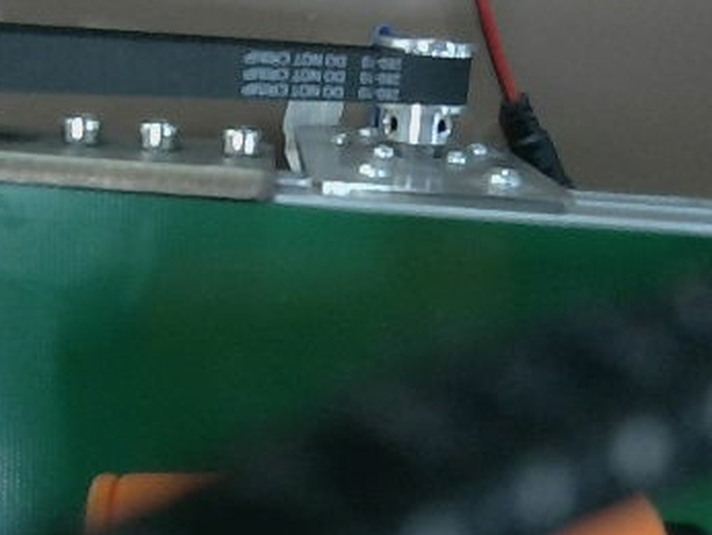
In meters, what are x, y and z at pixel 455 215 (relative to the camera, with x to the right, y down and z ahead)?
(0.018, -0.010, 0.173)

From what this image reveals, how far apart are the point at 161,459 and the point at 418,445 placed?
0.055m

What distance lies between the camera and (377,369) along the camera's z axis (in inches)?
7.12

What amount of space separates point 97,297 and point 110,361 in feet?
0.041

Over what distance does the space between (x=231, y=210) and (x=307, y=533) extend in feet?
0.192

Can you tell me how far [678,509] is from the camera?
19.3cm

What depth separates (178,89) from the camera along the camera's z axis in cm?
17.3

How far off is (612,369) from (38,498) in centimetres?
10.9

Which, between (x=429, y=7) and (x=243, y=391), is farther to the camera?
(x=429, y=7)

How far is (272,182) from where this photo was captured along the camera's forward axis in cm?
16.9

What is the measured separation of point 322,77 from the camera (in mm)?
184

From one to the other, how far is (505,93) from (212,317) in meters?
0.103

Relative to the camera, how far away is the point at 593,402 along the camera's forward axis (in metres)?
0.163

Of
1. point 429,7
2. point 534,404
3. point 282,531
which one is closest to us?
point 282,531

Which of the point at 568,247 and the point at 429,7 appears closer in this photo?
the point at 568,247

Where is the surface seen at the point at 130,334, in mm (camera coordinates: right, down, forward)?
(-41, 12, 173)

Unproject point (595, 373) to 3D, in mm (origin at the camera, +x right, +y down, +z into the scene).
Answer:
(41, 18, 168)

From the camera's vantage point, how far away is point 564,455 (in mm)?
154

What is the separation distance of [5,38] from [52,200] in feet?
0.096

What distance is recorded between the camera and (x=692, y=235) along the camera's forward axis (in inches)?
7.08

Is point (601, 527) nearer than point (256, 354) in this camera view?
Yes

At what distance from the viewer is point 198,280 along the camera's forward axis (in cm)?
17.1

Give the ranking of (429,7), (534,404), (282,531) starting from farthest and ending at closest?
(429,7) → (534,404) → (282,531)
